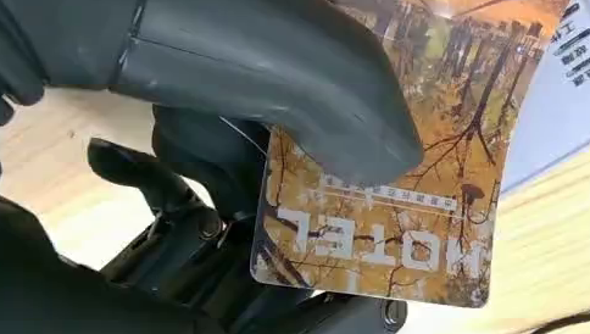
Work out how far the spot at 571,173 is from the camera's viewpoint. (in millimeters) Answer: The distance from the camera to the spot at 571,173 is 236 millimetres.
What is the distance between the camera and the spot at 450,59? (in millimeters) Answer: Measured from the camera, the spot at 450,59 is 131 millimetres away.
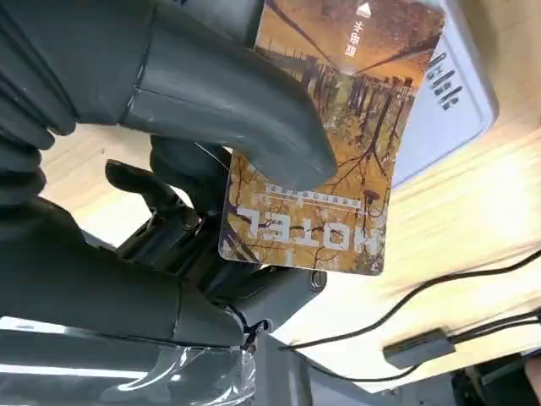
Work out how far the spot at 425,106 is from the camera's viewpoint. (in millimeters) Answer: The distance from the camera to the spot at 425,106 is 154 millimetres.
What is the distance between the camera and the spot at 509,319? (in millimeters) Answer: Measured from the camera, the spot at 509,319 is 454 millimetres away.
